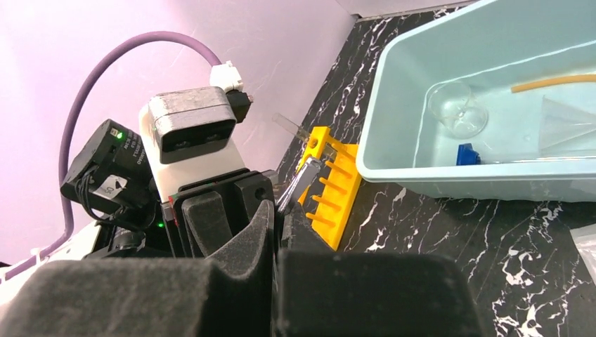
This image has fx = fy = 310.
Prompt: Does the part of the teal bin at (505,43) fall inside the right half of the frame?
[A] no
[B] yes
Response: [B] yes

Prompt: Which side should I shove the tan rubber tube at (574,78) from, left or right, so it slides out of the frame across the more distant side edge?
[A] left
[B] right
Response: [B] right

